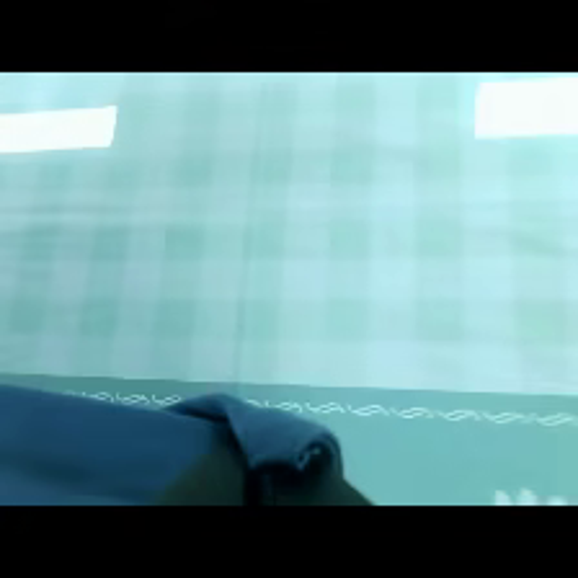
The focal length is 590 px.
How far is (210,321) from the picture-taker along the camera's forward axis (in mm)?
560

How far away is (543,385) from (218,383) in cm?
27.4

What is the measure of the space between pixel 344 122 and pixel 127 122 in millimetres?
238

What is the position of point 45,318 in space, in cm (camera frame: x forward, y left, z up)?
(59.6, 20.7, 0.2)

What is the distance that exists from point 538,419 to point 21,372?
18.44 inches

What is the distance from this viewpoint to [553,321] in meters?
0.498

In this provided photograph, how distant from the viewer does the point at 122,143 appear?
25.46 inches

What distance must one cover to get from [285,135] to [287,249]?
0.128 metres

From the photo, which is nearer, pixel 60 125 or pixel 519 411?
pixel 519 411

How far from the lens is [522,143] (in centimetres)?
55.0

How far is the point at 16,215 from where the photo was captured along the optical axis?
2.108ft

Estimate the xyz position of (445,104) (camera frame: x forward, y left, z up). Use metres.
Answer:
(0.578, -0.189, 0.211)

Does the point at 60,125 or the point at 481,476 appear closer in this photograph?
the point at 481,476

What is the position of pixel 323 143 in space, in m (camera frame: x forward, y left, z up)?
(0.597, -0.074, 0.180)

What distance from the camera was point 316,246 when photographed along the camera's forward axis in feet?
1.853

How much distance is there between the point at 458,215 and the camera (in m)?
0.545

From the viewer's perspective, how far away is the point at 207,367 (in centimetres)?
54.6

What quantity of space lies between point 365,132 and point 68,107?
1.105ft

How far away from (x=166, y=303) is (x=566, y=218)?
0.370 metres

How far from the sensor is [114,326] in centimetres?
57.8
